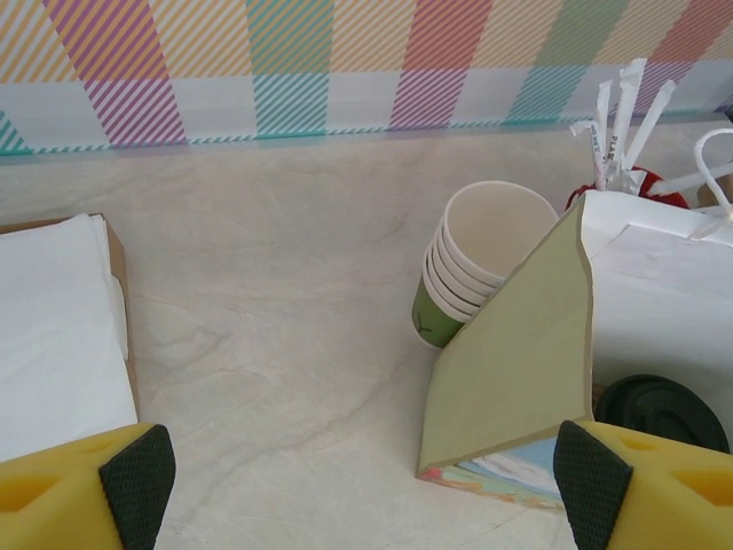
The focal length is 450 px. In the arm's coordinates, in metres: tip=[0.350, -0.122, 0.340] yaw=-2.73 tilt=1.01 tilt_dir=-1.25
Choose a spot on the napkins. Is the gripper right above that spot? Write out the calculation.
Napkins: pixel (58, 331)
Spot straight below the gripper: (305, 524)
Error right in the image ≈ -0.204 m
Error up in the image ≈ 0.130 m
Image right, in the arm's axes = (cos(yaw), sin(yaw)) = (cos(-2.73), sin(-2.73)) = (-0.916, -0.400)
Image up, in the arm's axes = (-sin(yaw), cos(yaw)) = (0.400, -0.916)
Move = error right × image right + error up × image up = -0.204 × (-0.916, -0.400) + 0.130 × (0.400, -0.916) = (0.239, -0.037) m
Goal = tip + move = (0.350, -0.122) + (0.239, -0.037) = (0.589, -0.159) m
Length of the move = √(0.239² + (-0.037)²) = 0.242 m
Lined up (within 0.02 m)? 0.242 ≥ 0.02, so no
